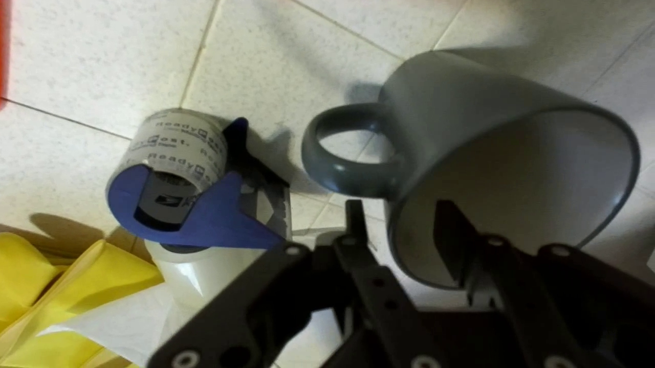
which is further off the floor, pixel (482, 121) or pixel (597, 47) pixel (482, 121)
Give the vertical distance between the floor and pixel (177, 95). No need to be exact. around 0 cm
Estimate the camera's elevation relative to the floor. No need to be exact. around 19 cm
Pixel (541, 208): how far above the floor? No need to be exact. around 8 cm
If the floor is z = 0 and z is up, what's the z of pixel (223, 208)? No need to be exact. around 6 cm
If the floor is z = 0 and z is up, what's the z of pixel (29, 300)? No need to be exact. around 4 cm
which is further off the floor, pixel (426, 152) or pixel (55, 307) pixel (426, 152)
